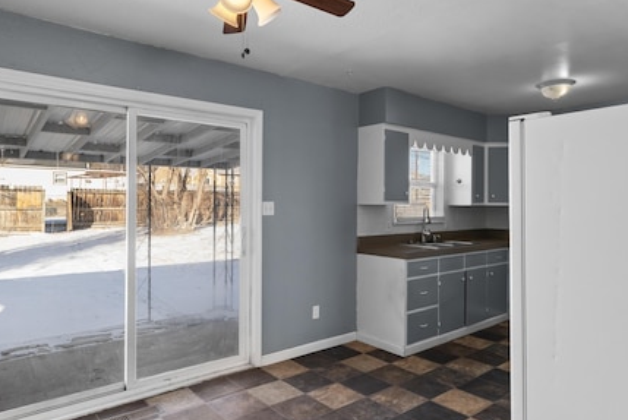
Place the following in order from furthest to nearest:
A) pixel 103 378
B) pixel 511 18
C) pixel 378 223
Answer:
pixel 378 223 > pixel 103 378 > pixel 511 18

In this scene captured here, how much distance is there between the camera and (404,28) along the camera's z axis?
297 cm

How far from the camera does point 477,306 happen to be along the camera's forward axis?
4.95 metres

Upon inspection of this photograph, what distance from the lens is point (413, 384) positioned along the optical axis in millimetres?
3485

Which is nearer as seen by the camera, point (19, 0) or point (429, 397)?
point (19, 0)

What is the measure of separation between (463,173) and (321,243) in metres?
2.39

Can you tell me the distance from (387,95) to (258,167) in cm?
153

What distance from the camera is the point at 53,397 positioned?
3.03 meters

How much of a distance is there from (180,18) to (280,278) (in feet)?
7.31

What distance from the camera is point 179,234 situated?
3.56 m

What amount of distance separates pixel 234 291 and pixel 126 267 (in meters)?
0.95

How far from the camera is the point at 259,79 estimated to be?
3864 mm

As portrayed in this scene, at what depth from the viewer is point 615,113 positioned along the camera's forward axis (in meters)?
1.94

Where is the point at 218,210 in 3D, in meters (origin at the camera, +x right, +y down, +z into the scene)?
(-0.79, 0.00, 3.76)

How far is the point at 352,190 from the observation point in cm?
458

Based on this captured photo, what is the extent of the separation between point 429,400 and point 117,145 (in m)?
2.88

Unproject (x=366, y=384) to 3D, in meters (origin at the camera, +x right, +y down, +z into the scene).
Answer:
(0.41, 1.35, 3.48)

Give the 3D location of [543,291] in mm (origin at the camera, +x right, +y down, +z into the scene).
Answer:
(1109, 396, 2159)

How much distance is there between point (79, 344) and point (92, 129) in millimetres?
1625

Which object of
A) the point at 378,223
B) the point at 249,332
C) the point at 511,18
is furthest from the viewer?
the point at 378,223

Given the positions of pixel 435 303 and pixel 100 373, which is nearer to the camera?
pixel 100 373

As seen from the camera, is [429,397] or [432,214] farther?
[432,214]

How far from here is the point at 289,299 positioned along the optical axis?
4.06m
